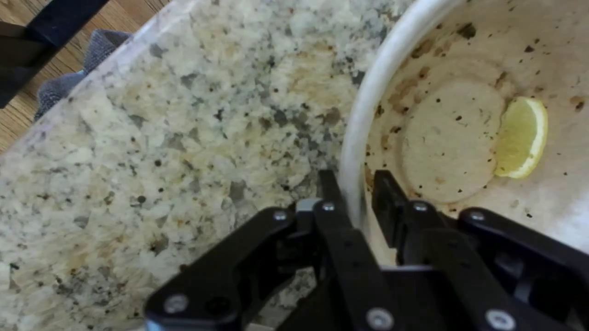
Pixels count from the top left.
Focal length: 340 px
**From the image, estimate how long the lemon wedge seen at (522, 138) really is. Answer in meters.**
~0.047m.

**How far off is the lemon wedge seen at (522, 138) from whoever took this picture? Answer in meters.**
~0.194m.

